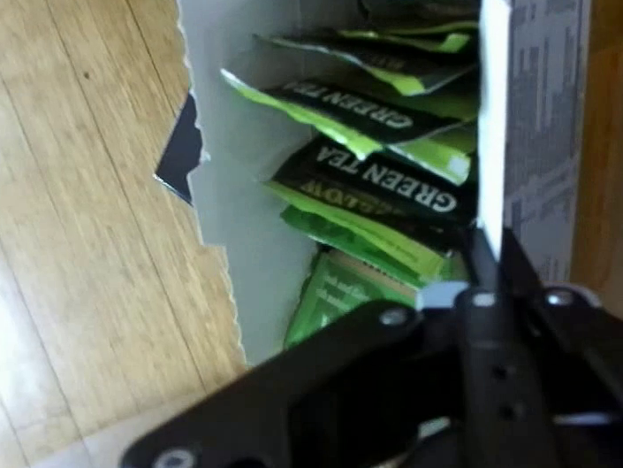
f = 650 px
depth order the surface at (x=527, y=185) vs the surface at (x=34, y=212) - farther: The surface at (x=34, y=212)
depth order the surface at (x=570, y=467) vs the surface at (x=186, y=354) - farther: The surface at (x=186, y=354)
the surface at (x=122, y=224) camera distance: 105.4cm
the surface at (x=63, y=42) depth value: 104.4cm
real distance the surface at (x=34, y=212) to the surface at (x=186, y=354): 34.9cm
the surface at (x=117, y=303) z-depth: 108.1cm
